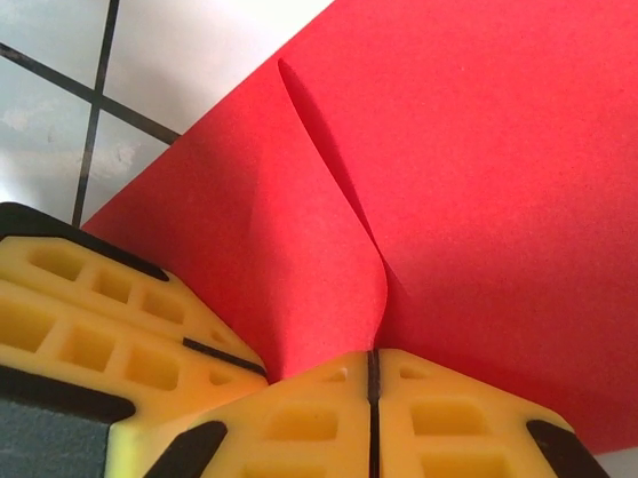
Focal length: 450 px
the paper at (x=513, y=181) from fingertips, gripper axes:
Right: 2.4 cm, up: 4.1 cm and forward: 0.5 cm
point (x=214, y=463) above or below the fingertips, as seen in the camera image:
Below
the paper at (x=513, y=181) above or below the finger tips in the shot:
Above
